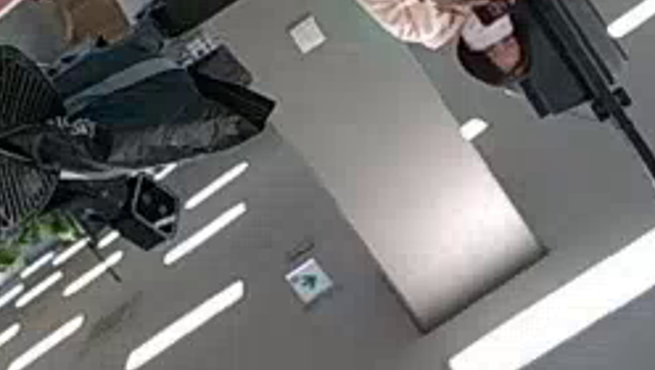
Operator: What distance is there between the spot at pixel <67, 9> and the spot at pixel <569, 33> in feet? Roughly is fine. Spell it out.
Robot: six feet
Operator: I'd like the distance from the camera to the spot at pixel <524, 292>. (Unit: feet) Roughly is fine. Spell it out.
Robot: nine feet
Operator: I need to know which is nearer the camera, the spot at pixel <653, 268> or the spot at pixel <569, 33>.
Robot: the spot at pixel <569, 33>
Operator: which is nearer, the spot at pixel <67, 9> or the spot at pixel <405, 72>
Robot: the spot at pixel <67, 9>
Operator: Checking: how far is the spot at pixel <349, 38> from my camera right now in feet? Roughly is fine. Spell it out.
Robot: eight feet
Operator: Determine the distance from the spot at pixel <653, 268> to the spot at pixel <405, 72>. (Unit: feet) Roughly is fine. Spell it out.
Robot: four feet
Operator: How far back from the lens is the spot at pixel <637, 239> in feet? Roughly is fine. Spell it out.
Robot: nine feet
Operator: In three-dimensional space, how far apart are the spot at pixel <524, 292> and the spot at pixel <349, 38> in feet? Roughly is fine. Spell it out.
Robot: four feet
